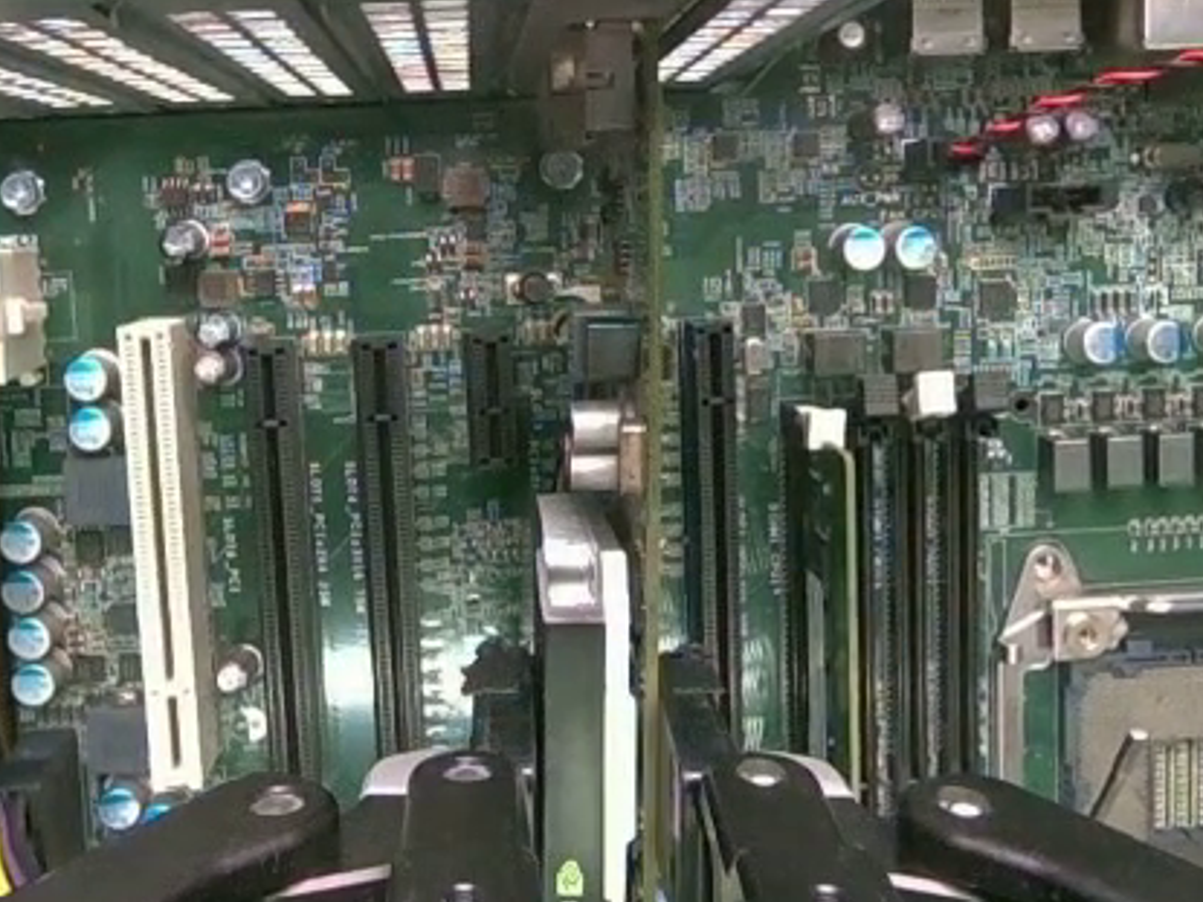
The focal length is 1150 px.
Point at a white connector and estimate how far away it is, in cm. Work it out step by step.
Location: (163, 558)
Opposite edges: (134, 556), (203, 552)
Apparent span = √((203 − 134)² + (556 − 552)²) = 69 px
True span ≈ 1.2 cm
Depth = focal length × true span / apparent span = 1150 × 1.2 / 69 = 20.0 cm
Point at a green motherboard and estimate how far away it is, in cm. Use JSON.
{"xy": [447, 218], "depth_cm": 21.6}
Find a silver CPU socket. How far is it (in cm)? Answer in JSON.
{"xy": [1184, 712], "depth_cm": 22.7}
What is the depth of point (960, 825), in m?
0.098
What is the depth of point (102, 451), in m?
0.211
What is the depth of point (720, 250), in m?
0.219
